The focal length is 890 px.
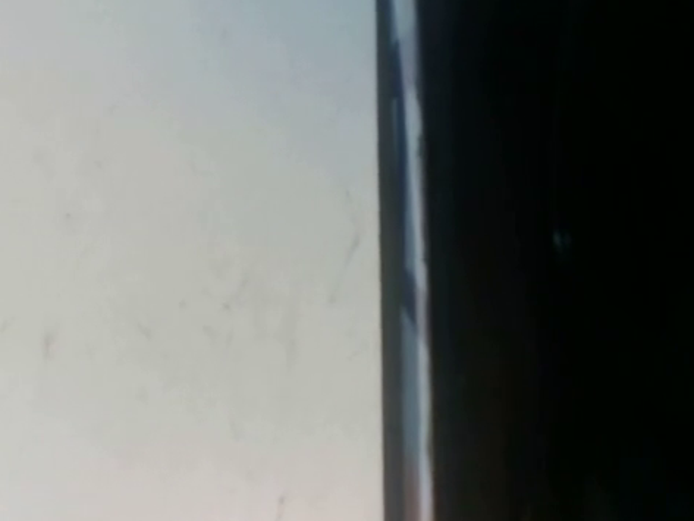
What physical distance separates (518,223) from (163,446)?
0.229 feet

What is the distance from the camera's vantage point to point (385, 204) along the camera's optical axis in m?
0.145

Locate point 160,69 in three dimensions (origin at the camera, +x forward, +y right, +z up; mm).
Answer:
(142, -30, 30)

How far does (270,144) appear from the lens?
14.4cm

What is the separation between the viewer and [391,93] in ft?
0.470

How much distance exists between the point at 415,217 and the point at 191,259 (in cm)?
3.7

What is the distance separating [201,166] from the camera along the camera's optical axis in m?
0.144

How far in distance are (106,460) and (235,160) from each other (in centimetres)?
5.6

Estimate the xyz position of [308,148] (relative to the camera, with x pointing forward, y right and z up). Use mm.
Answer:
(144, -6, 18)

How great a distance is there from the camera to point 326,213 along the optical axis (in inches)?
5.73

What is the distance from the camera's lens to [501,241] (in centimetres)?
13.6

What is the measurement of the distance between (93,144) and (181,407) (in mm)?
46

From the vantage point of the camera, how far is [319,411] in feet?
0.491

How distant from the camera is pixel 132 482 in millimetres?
151

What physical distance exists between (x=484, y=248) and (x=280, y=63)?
44 millimetres

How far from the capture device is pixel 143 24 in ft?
0.465

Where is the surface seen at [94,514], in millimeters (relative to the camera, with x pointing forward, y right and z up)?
(151, -44, -44)
